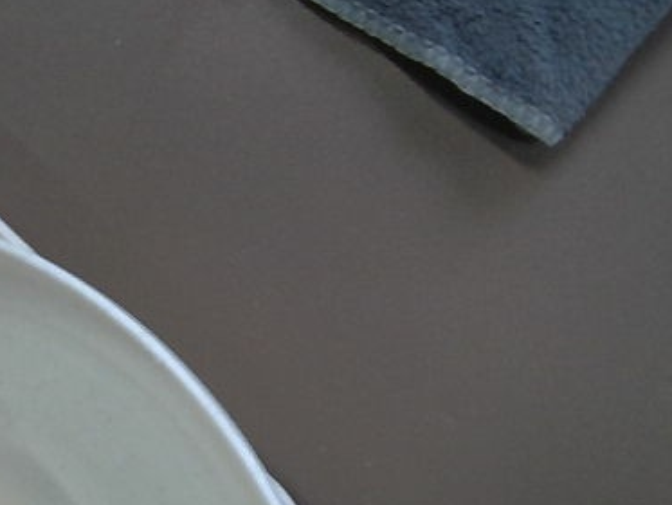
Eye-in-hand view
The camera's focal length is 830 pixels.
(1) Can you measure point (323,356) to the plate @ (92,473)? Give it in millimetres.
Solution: approx. 73 mm
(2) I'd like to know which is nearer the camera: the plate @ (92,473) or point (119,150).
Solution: the plate @ (92,473)
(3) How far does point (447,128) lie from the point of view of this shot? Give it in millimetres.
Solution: approx. 226 mm
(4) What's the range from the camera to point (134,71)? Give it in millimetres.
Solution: approx. 232 mm
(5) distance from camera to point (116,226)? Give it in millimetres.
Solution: approx. 231 mm
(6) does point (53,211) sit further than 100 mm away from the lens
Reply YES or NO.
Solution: YES
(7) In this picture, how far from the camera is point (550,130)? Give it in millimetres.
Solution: approx. 221 mm
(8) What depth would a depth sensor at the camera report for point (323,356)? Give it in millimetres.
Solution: approx. 228 mm
